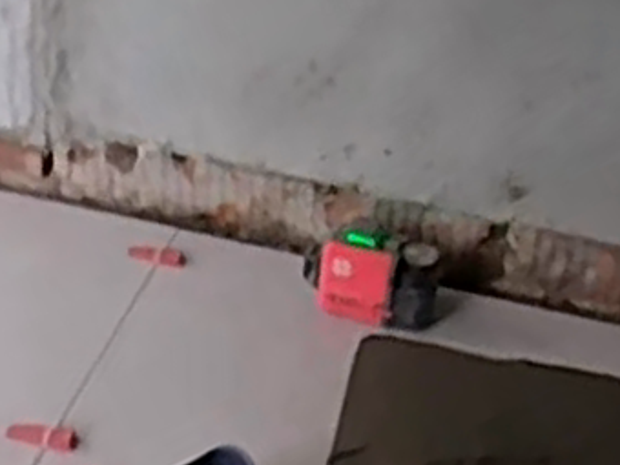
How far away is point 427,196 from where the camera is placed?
1.562m

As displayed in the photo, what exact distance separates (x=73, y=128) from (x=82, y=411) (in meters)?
0.428

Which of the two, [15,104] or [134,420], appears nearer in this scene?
[134,420]

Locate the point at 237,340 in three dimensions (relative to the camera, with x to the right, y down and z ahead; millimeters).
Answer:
(-84, 124, 1493)

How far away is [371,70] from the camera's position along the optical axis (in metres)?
1.493

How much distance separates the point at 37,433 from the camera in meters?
1.337

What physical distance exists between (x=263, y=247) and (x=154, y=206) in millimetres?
162

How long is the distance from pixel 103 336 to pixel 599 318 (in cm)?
61.0

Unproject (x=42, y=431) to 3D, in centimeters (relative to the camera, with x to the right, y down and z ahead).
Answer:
(-27.7, 20.6, 133.9)

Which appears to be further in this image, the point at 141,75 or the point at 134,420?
the point at 141,75

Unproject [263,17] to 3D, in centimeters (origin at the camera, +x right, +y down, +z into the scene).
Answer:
(-5.5, -25.3, 149.3)

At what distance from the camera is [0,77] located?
1621 mm

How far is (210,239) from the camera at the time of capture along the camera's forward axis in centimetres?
164.2

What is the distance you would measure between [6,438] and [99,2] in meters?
0.529

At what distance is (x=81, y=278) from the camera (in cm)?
155.5

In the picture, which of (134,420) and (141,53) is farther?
(141,53)

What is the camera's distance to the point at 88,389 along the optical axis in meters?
1.400

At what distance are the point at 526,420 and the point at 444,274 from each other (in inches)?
30.62

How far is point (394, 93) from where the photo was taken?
1504mm

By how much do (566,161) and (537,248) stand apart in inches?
5.11

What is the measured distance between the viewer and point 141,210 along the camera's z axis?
5.573ft
